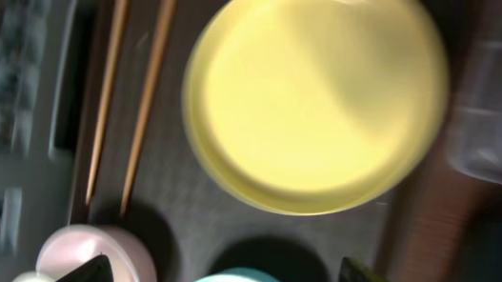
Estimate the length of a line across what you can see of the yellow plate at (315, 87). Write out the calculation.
True size ≈ 19.0 cm
Opposite edges: (184, 107), (443, 107)
Size in pixels = 443 - 184 = 259 px
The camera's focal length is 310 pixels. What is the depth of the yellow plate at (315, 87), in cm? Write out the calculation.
Distance from the camera = focal length · true size / size in pixels = 310 · 19.0 / 259 = 22.7 cm
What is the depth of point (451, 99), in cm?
21.9
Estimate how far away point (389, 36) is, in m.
0.22
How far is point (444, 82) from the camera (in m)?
0.22
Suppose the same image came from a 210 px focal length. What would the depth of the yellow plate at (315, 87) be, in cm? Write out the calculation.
Distance from the camera = focal length · true size / size in pixels = 210 · 19.0 / 259 = 15.4 cm
